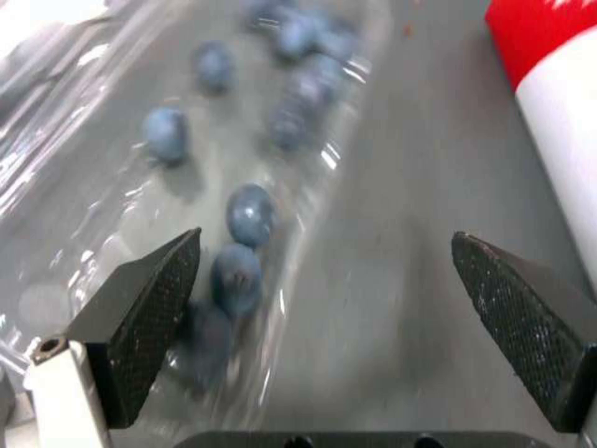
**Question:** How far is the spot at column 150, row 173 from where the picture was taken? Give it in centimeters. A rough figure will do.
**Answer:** ~14 cm

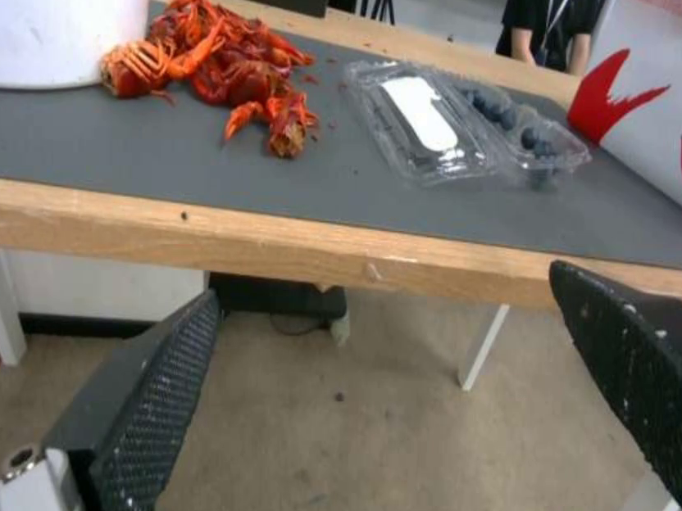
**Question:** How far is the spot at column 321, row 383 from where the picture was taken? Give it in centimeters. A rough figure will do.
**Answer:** ~118 cm

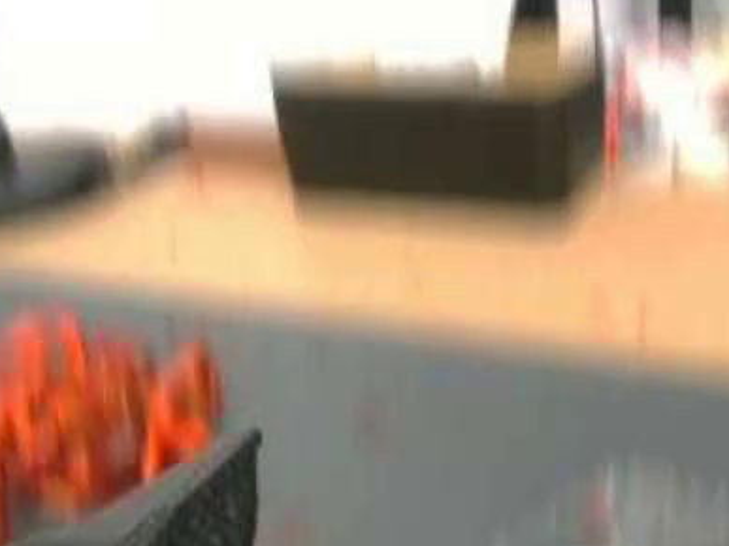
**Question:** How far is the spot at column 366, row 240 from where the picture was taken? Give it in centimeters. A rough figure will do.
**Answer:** ~70 cm

